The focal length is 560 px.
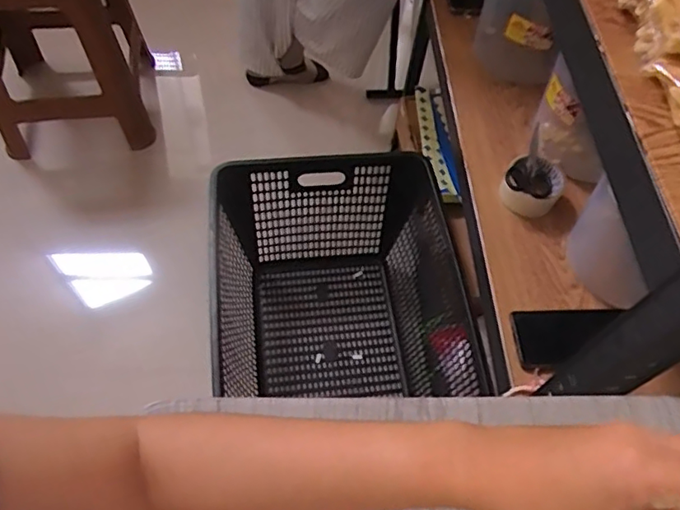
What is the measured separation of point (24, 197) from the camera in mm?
1822

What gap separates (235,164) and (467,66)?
0.49 m

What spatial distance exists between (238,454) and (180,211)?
1.60 meters

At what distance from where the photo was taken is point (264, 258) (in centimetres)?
137.2

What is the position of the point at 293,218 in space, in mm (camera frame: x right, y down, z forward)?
(-107, -84, 1290)

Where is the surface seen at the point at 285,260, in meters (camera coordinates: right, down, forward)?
(-0.135, 0.013, 1.384)

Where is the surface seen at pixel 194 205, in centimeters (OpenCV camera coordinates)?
(-46.7, -16.0, 180.8)

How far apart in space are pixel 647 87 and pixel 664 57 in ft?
0.09

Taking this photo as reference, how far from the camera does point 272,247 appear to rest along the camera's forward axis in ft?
4.40

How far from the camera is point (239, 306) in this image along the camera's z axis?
3.971 ft

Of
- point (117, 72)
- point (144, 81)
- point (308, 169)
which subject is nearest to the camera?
point (308, 169)

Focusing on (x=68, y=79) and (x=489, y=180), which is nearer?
(x=489, y=180)

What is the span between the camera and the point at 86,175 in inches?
63.91

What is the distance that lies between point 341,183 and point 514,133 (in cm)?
38.6

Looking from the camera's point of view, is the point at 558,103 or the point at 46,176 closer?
the point at 558,103

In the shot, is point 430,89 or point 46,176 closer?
point 430,89

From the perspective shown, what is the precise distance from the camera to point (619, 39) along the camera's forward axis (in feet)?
1.70

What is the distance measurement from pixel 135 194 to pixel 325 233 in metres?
0.71

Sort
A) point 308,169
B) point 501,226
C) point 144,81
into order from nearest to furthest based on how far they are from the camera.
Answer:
point 501,226 → point 308,169 → point 144,81

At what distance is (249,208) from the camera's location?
1229mm

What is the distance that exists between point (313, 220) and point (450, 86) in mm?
444

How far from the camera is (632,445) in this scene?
0.25 m

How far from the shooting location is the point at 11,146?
1.51m
